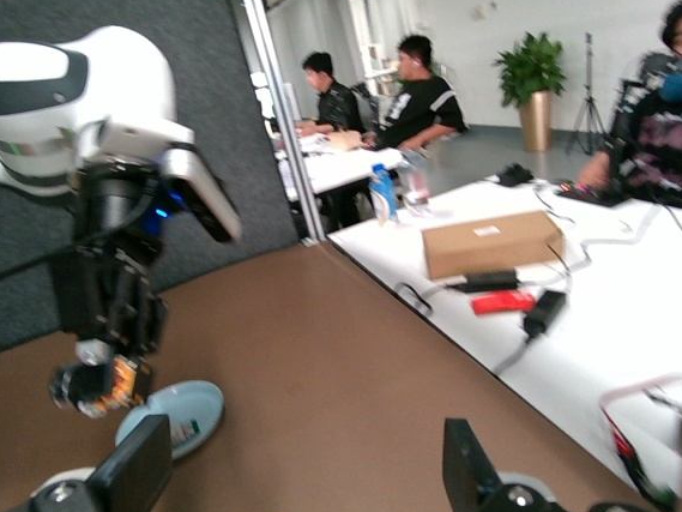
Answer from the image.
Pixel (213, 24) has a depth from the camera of 126 centimetres.
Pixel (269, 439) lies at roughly 72 centimetres from the camera.
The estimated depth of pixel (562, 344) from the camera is 76 centimetres.
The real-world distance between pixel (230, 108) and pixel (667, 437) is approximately 124 centimetres.
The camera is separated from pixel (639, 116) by 126 centimetres.
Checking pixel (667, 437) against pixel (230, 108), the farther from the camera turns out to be pixel (230, 108).
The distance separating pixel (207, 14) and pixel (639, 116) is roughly 121 centimetres.
